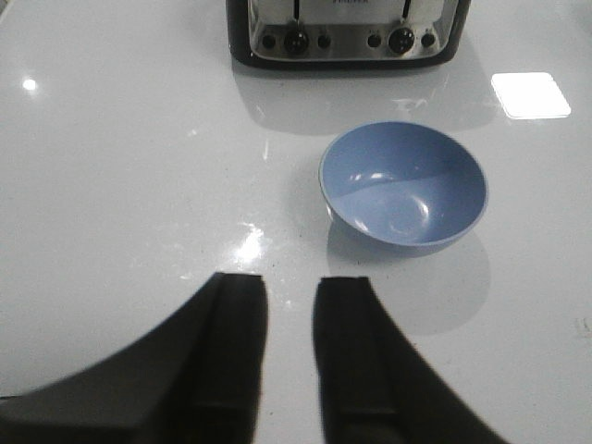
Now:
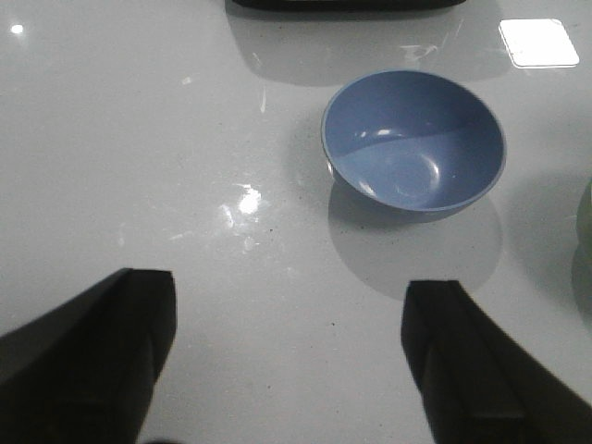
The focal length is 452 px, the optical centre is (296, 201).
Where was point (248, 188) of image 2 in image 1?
[252, 227]
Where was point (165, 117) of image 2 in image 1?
[175, 163]
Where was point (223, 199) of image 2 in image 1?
[228, 237]
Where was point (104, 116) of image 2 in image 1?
[119, 163]
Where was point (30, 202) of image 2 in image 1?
[50, 241]
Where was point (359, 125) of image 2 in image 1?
[354, 169]
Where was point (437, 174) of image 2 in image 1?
[426, 213]
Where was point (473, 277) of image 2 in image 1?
[464, 310]
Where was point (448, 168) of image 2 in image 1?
[436, 208]
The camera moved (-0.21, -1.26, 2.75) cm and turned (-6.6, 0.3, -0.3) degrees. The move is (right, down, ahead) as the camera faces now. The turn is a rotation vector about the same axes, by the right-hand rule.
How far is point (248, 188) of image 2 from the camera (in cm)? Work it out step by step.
In image 1: (252, 227)
Lens distortion: small
Corrected for the turn = (252, 227) rotated by (6.6, -0.3, 0.3) degrees = (250, 175)
Parallax in y = 175 - 188 = -13 px
Pixels from centre = 175 - 201 = -26 px
Depth = (focal length * move down - pixels from centre * move ahead) / parallax = (452 * (-1.26) - (-26) * 2.75) / (-13) = (-569.52 - (-71.5)) / (-13) = -498.02 / (-13) = 38.3 cm
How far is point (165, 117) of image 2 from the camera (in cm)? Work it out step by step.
In image 1: (175, 163)
Lens distortion: small
Corrected for the turn = (175, 163) rotated by (6.6, -0.3, 0.3) degrees = (171, 109)
Parallax in y = 109 - 117 = -8 px, too small to triangulate
Depth: about 41.4 cm
